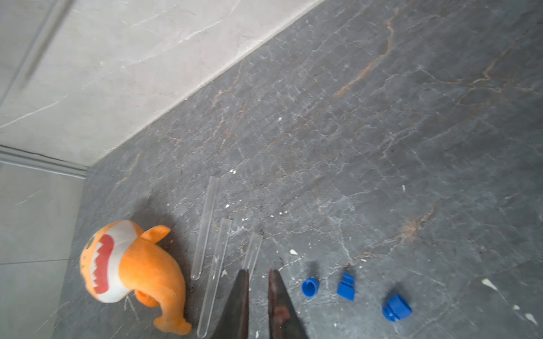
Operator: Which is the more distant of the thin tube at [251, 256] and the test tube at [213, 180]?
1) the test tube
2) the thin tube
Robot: 1
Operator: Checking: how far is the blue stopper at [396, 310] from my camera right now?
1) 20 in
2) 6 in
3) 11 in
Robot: 2
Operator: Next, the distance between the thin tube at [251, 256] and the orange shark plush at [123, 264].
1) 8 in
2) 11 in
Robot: 1
